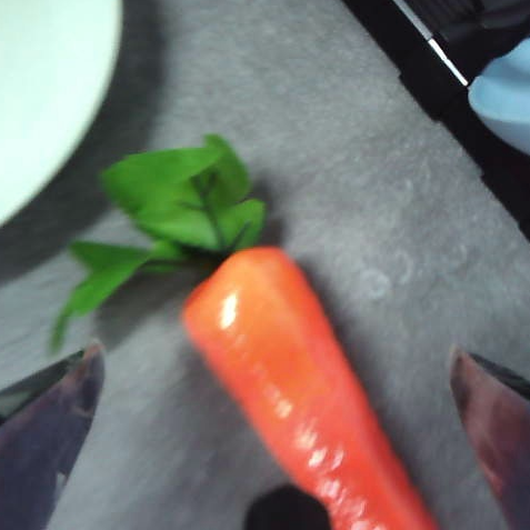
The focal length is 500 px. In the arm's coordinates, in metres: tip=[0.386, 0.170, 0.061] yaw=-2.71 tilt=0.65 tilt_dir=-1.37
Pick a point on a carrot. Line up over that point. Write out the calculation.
Carrot: pixel (288, 386)
Spot straight below the gripper: (273, 360)
Error right in the picture ~ 0.006 m
Error up in the picture ~ -0.007 m
Picture right, in the arm's axes = (cos(yaw), sin(yaw)) = (cos(-2.71), sin(-2.71)) = (-0.908, -0.418)
Picture up, in the arm's axes = (-sin(yaw), cos(yaw)) = (0.418, -0.908)
Move = error right * picture right + error up * picture up = 0.006 * (-0.908, -0.418) + (-0.007) * (0.418, -0.908) = (-0.008, 0.004) m
Goal = tip + move = (0.386, 0.170) + (-0.008, 0.004) = (0.378, 0.174) m
Length of the move = sqrt((-0.008)**2 + 0.004**2) = 0.009 m
Lined up already (within 0.02 m)? 0.009 < 0.02, so yes
